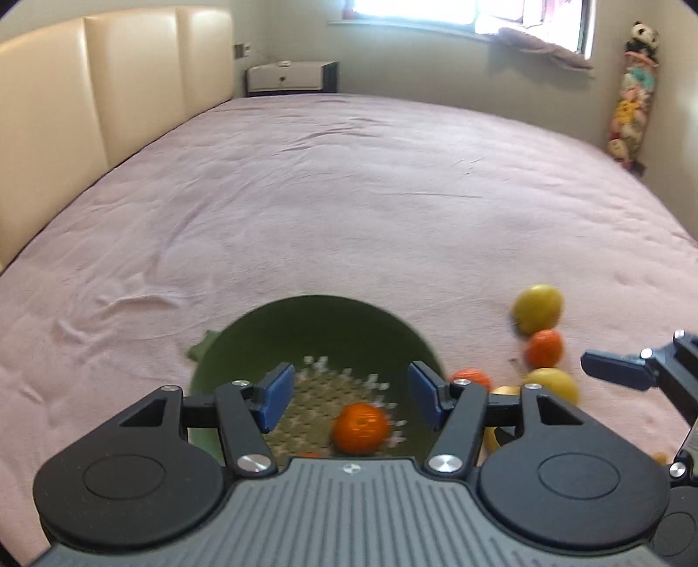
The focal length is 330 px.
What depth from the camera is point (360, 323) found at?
0.971ft

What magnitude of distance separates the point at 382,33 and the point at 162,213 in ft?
6.27

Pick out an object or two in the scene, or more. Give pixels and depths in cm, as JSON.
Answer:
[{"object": "padded headboard", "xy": [108, 87], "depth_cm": 60.6}, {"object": "round green basket", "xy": [314, 331], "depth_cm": 30.7}, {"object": "nightstand", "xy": [288, 76], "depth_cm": 153.4}, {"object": "orange", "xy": [362, 426], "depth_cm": 24.5}]

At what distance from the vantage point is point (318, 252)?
46.3 centimetres

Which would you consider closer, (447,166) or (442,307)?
(442,307)

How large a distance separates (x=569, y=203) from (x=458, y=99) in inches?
62.41

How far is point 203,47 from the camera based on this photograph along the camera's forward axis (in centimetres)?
97.2

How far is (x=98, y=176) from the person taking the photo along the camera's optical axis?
699 mm

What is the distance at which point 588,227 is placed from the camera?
1.832 ft

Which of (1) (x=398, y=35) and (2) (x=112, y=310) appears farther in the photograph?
(1) (x=398, y=35)

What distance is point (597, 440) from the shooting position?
0.167 ft

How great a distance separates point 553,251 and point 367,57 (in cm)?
191.2

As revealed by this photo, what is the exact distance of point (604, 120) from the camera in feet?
5.20

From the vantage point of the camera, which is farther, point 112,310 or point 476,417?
point 112,310

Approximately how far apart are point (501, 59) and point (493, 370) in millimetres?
2175

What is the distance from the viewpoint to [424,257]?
462 millimetres

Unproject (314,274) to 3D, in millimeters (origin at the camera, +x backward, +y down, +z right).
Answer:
(-429, -24, -48)

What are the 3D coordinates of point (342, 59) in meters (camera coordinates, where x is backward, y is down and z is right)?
(-1.736, -1.527, -0.058)
